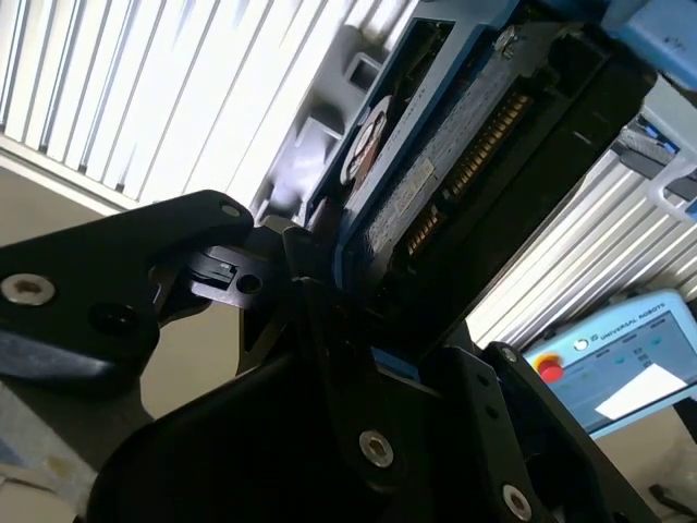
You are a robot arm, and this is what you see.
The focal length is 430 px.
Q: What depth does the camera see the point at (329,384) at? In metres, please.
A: ~0.071 metres
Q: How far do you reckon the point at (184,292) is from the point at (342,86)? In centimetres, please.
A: ~35.8 centimetres
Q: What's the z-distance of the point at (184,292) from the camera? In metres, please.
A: ~0.098 metres
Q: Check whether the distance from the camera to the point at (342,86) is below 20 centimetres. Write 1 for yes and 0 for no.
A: 0
